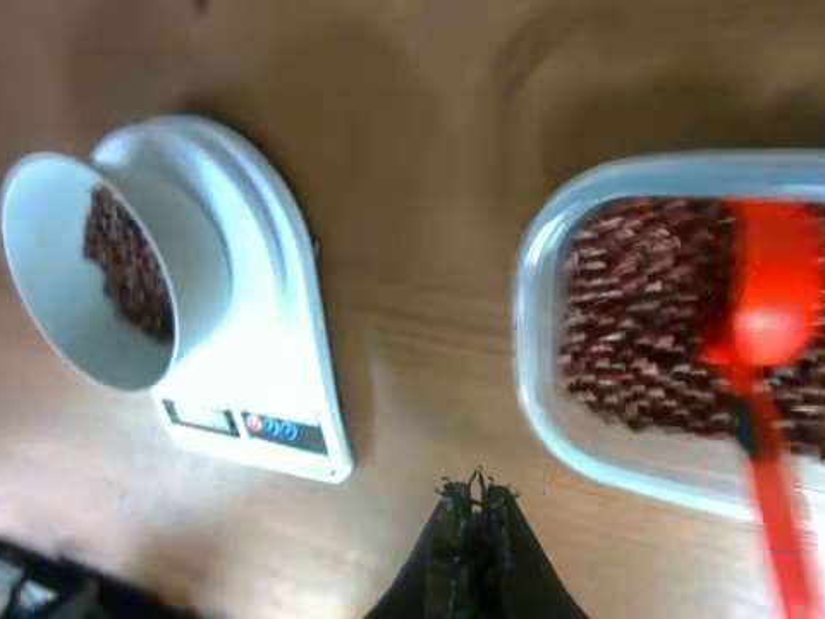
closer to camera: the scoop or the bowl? The scoop
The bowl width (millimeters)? Approximately 117 mm
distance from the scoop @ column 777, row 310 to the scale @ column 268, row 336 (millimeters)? Approximately 248 mm
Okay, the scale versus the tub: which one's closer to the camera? The tub
